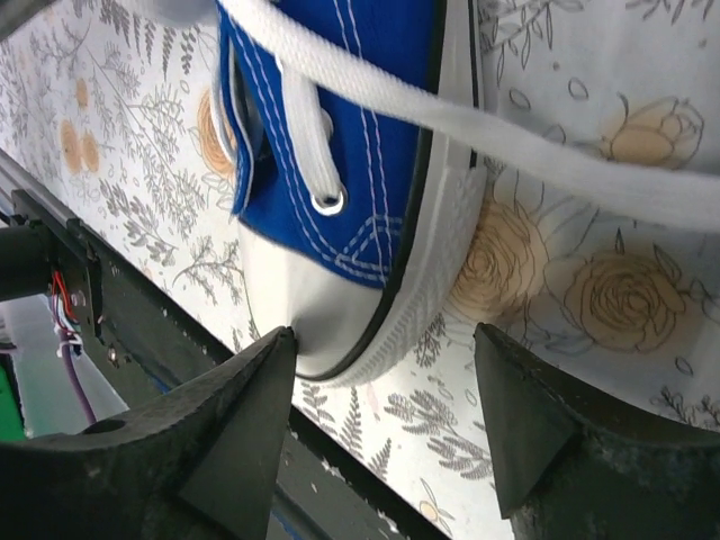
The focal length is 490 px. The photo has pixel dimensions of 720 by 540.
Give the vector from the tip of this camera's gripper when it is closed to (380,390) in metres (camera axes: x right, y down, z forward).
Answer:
(0.001, 0.027, 0.041)

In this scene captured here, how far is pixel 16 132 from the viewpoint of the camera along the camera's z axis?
48.1 cm

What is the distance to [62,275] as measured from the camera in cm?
42.8

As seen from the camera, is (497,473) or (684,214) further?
(497,473)

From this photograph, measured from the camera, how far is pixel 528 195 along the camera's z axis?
13.1 cm

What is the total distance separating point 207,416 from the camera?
0.270 feet

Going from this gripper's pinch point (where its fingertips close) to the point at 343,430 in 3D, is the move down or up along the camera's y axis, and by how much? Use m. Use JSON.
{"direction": "down", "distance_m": 0.050}

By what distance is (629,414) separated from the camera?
7.7 centimetres

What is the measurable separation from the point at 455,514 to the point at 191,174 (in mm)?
203

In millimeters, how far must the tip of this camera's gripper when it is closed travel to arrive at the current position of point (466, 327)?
28

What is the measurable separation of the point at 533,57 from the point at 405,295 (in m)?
0.070

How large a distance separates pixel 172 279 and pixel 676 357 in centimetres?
26.8

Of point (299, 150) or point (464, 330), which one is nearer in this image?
point (299, 150)

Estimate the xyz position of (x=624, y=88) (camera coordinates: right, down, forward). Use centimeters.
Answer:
(6.1, -4.2, 10.9)

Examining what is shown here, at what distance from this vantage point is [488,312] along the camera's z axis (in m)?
0.148

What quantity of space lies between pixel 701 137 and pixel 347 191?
0.264 feet

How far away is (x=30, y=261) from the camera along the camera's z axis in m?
0.422

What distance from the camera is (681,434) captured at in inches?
2.55

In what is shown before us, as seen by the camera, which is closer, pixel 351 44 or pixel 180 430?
pixel 180 430

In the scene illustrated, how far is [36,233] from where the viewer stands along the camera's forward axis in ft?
1.415

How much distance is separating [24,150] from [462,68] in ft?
1.625

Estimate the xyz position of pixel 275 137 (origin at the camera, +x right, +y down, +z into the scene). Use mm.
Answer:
(-22, -34, 126)

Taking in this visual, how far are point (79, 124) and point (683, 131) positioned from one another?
0.381 metres

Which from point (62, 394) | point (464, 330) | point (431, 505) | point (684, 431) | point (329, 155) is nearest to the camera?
point (684, 431)

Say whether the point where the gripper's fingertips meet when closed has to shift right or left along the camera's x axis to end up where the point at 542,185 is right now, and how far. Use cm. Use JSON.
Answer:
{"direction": "right", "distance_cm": 4.1}

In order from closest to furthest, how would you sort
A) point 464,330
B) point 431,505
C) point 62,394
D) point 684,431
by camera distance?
1. point 684,431
2. point 464,330
3. point 431,505
4. point 62,394

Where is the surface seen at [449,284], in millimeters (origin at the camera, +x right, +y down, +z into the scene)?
(27, 4, 145)
